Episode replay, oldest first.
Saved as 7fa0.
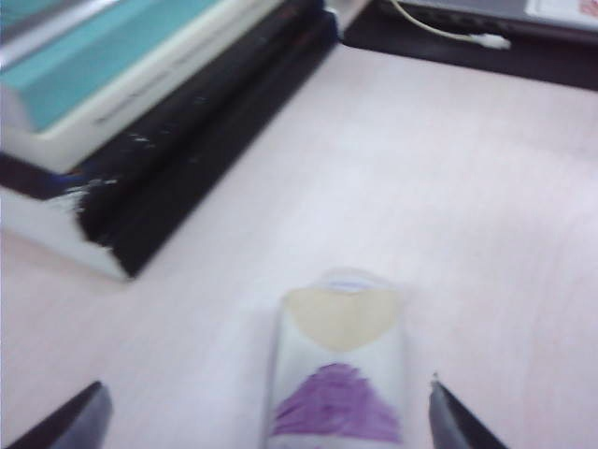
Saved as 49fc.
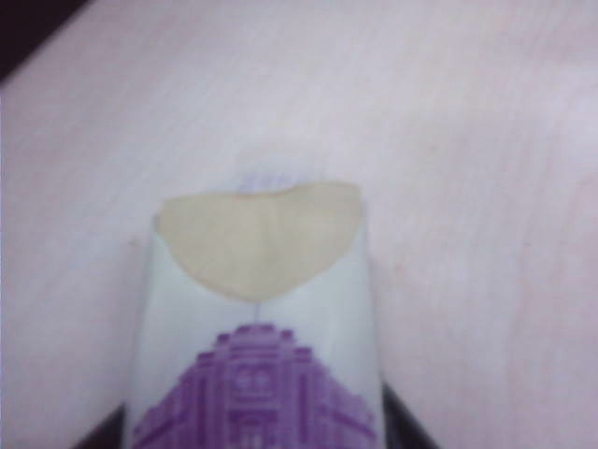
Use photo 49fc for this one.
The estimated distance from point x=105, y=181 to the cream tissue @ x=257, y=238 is 2.9 inches.
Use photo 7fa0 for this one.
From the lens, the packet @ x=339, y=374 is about 6.5 inches away.
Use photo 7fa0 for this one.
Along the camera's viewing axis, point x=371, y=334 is 6.9 inches out.
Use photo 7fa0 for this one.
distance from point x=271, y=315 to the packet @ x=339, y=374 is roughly 2.2 inches
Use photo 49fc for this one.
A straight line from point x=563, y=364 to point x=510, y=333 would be 0.6 inches long.
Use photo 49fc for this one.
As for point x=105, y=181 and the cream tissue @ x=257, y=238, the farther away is point x=105, y=181.
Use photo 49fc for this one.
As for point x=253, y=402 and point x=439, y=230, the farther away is point x=439, y=230.
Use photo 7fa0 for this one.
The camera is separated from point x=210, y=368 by 7.6 inches.
